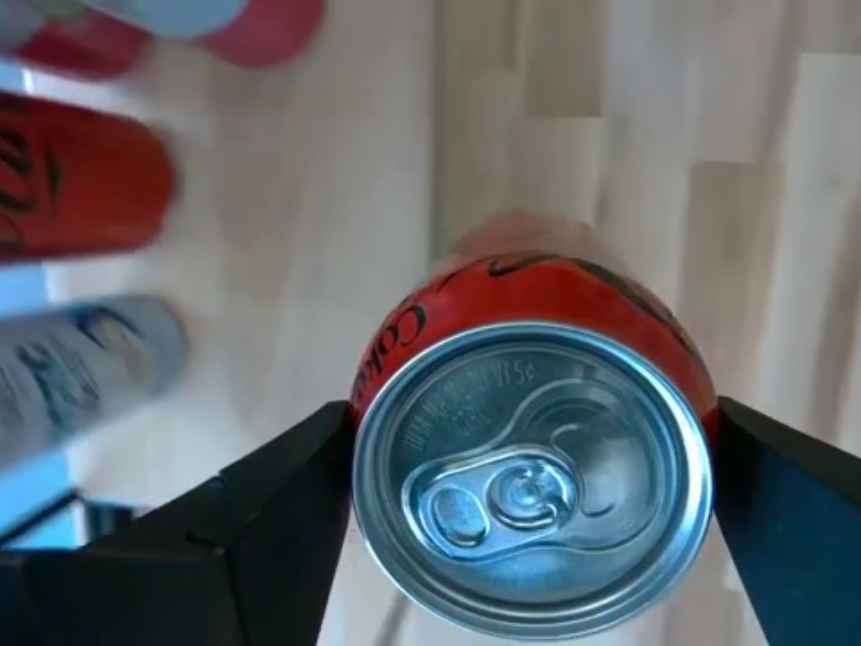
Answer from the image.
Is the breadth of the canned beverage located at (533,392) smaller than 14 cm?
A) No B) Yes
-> B) Yes
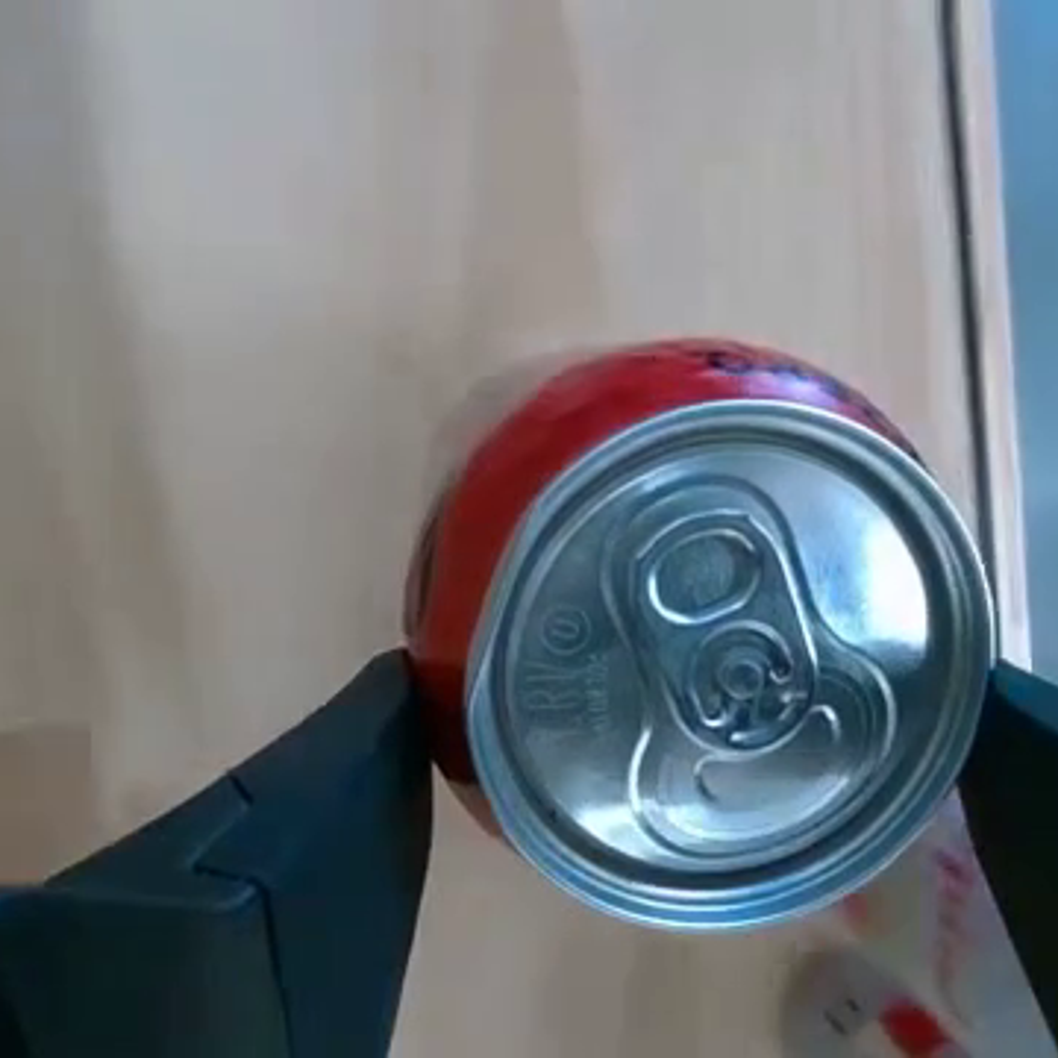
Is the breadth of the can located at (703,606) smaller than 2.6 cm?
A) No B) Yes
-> A) No
